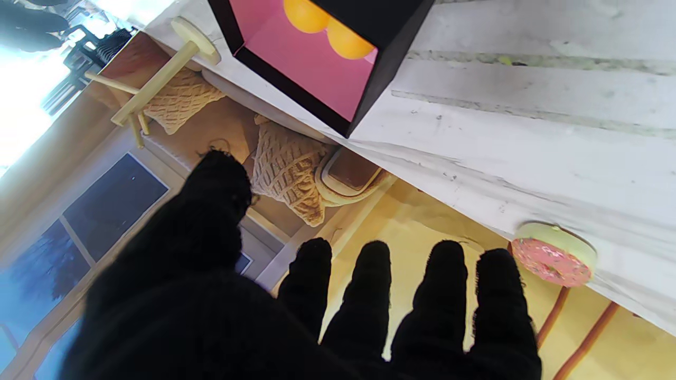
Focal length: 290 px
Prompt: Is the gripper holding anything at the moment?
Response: No, its black fingers are open and don't appear to be holding anything.

Prompt: If I'm looking through this camera, how far away is the spot at [350, 116], in centimetres? Round it. Leave out the unit.
Response: 25

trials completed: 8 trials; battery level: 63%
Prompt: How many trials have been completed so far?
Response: 8 trials have been completed.

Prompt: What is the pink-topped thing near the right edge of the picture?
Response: A toy donut

Prompt: whats closer to the camera the box near [391, 32] or the donut near [552, 258]
Response: box

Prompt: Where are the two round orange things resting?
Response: They are inside the black box with the pink interior.

